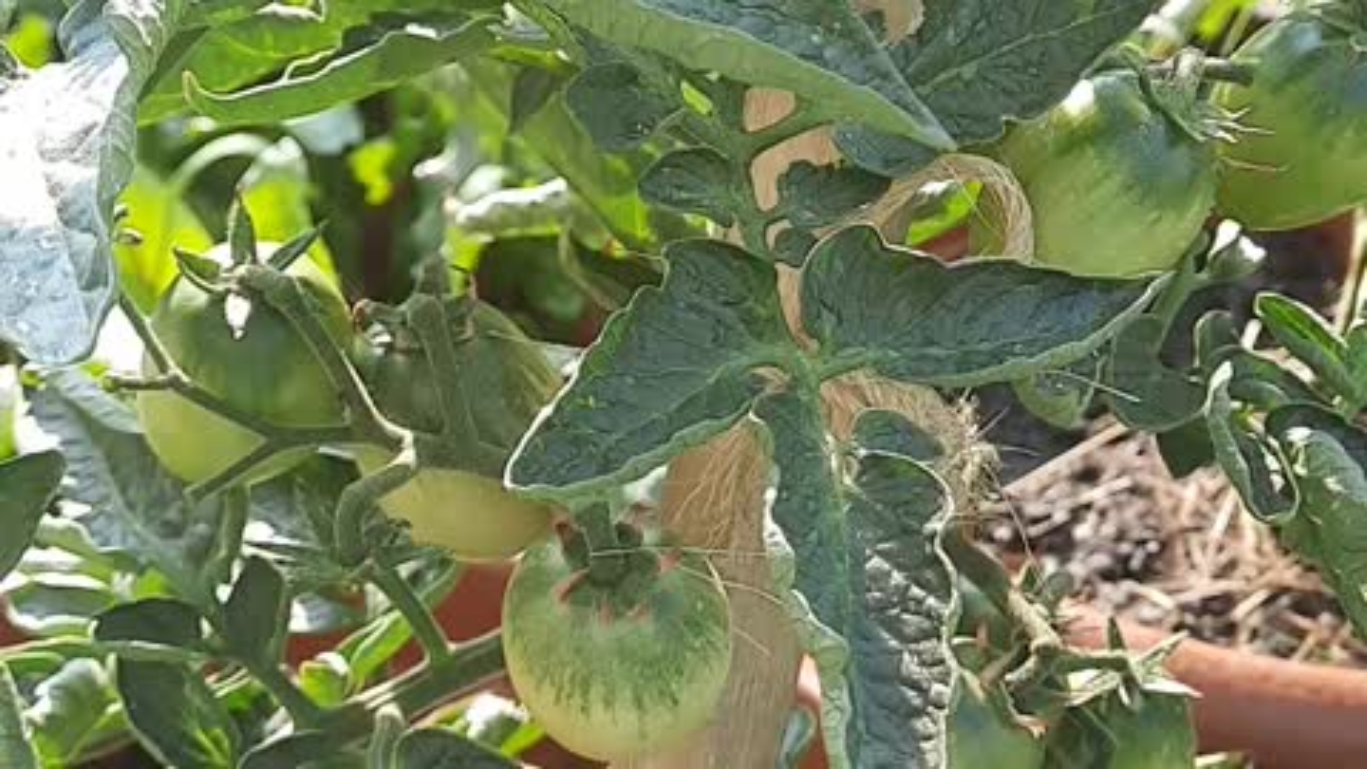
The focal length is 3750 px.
At its longest, the tomato fruit at x=494, y=420 measures roughly 5.3 cm.
